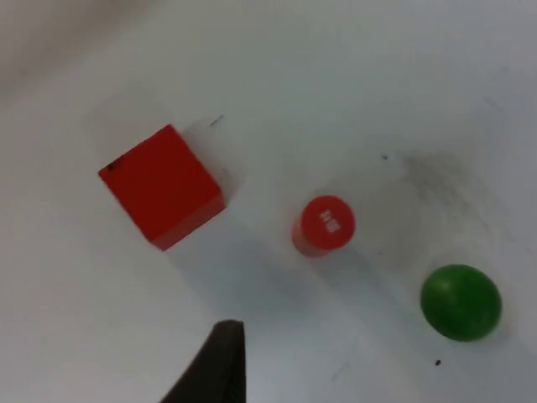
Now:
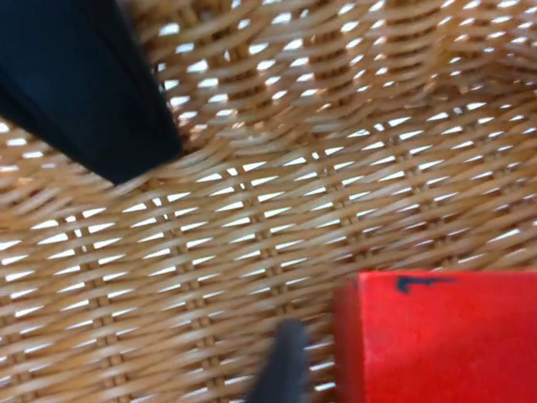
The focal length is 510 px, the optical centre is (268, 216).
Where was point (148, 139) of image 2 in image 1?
out of view
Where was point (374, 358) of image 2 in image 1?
moved
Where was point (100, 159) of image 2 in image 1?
out of view
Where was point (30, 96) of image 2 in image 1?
out of view
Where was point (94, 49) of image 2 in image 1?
out of view
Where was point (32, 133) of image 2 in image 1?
out of view
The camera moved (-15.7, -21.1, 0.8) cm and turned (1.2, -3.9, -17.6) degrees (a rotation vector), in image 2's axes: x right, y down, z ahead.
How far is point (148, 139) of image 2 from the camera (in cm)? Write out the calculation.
Same point in image 1: out of view, so can't triangulate
Estimated depth ~ 11.4 cm
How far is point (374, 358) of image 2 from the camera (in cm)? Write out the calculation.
Same point in image 1: it moved, so can't triangulate
Estimated depth ~ 8.4 cm
